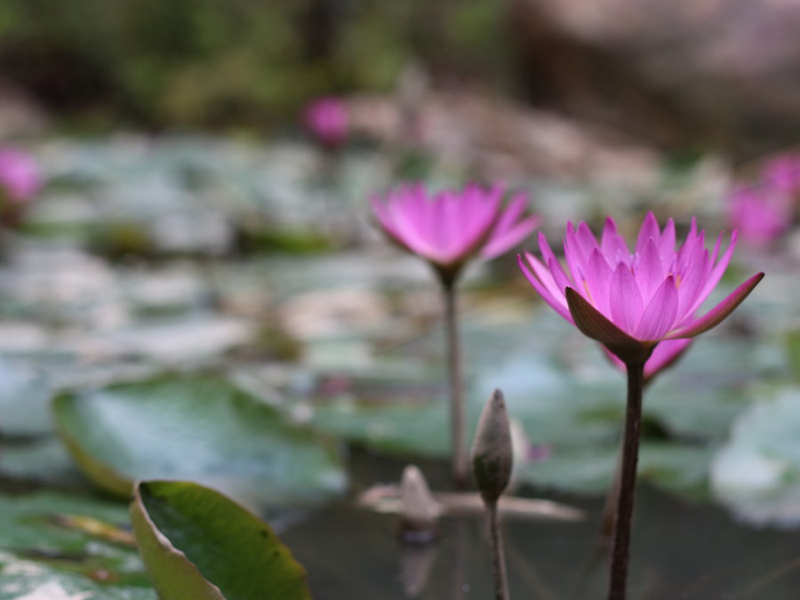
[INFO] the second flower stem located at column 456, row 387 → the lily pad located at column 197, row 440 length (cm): 19
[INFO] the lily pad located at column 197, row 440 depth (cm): 93
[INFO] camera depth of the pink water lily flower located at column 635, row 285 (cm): 63
